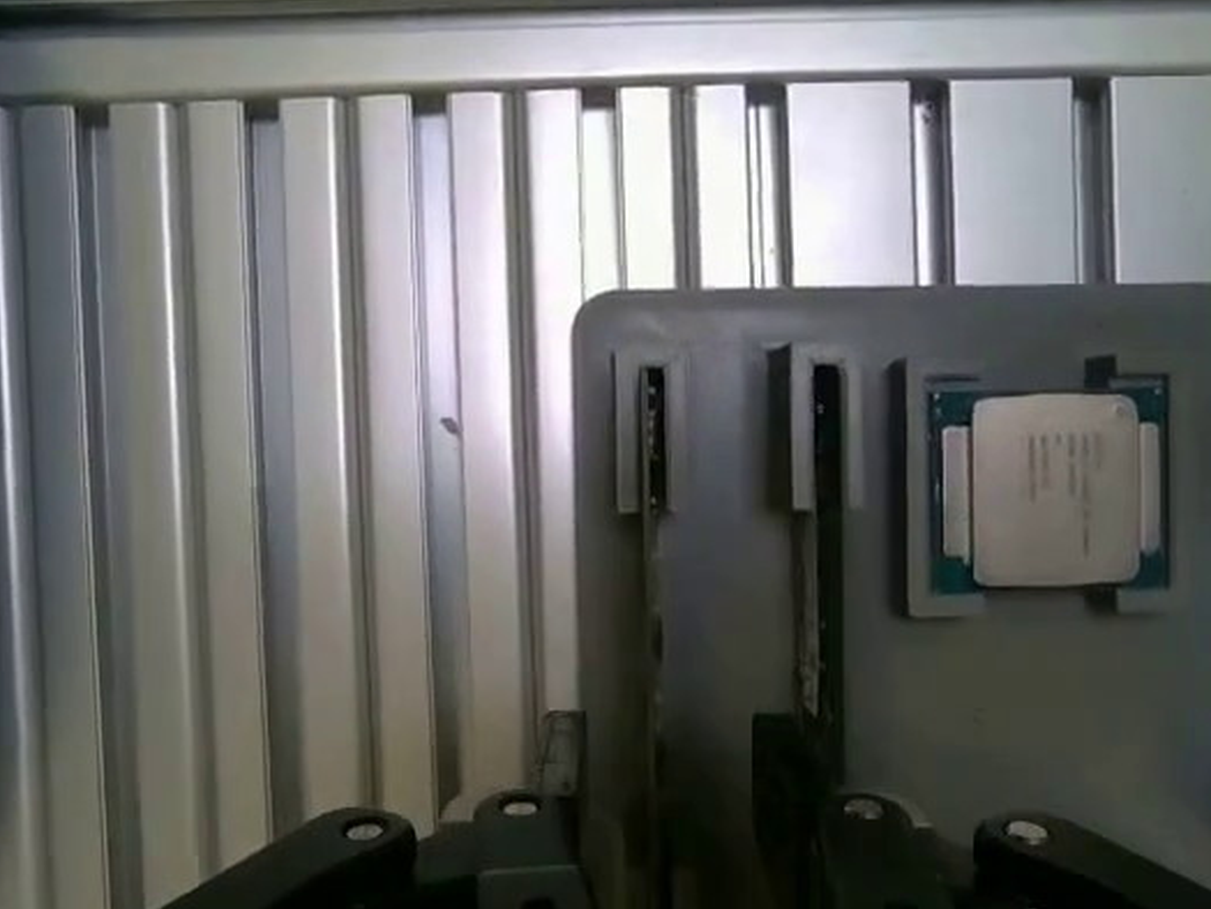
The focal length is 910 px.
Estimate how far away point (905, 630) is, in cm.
21.2
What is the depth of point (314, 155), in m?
0.22
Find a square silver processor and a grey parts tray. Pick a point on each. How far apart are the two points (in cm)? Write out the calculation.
Square silver processor: pixel (1057, 460), depth ≈ 19.7 cm
Grey parts tray: pixel (1115, 716), depth ≈ 21.2 cm
Difference across the image ≈ 6.4 cm
Depth difference = 21.2 - 19.7 = 1.5 cm
Distance = √(difference across the image² + depth difference²) = √(6.4² + 1.5²) = 6.6 cm
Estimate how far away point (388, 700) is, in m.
0.22
